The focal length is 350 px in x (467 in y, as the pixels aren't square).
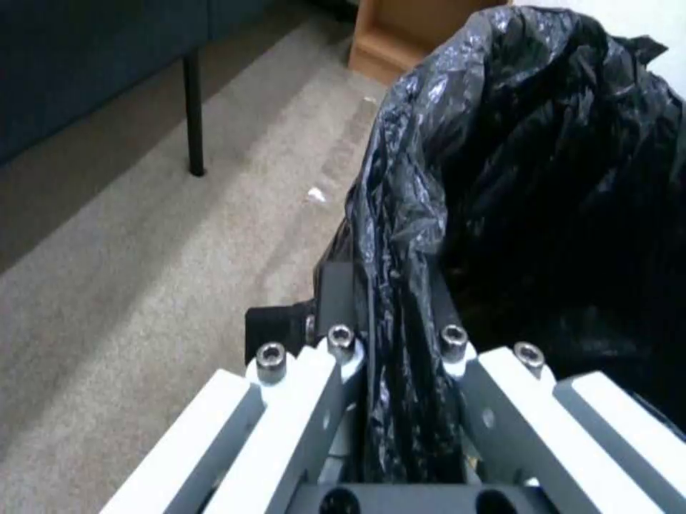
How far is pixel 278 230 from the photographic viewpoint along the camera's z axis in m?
0.610

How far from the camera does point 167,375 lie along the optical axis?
423mm

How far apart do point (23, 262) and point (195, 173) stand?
0.265 metres

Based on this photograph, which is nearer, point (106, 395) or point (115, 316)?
point (106, 395)

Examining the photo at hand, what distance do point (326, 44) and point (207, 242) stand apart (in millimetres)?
802

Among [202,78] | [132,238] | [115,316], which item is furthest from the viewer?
[202,78]

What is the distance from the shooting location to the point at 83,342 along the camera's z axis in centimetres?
41.9

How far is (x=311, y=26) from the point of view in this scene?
1.211 metres

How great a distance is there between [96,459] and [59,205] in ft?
1.055

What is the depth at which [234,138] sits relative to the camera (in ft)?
2.403

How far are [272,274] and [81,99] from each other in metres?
0.291

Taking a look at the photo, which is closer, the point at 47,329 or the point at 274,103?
the point at 47,329

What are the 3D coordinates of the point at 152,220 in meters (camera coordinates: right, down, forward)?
(-0.299, -0.044, 0.553)

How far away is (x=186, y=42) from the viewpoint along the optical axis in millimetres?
471

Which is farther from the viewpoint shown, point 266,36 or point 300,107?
point 266,36

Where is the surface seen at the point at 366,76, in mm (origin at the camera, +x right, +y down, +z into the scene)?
(78, -418, 1078)

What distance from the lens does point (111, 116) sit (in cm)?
67.3

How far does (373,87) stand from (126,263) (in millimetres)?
782

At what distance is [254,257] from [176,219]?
5.32 inches

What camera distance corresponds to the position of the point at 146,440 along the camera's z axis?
379mm

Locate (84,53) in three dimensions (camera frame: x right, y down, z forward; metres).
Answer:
(-0.241, -0.144, 0.326)

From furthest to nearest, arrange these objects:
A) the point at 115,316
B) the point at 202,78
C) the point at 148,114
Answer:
the point at 202,78, the point at 148,114, the point at 115,316

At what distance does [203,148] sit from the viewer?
68.5 centimetres
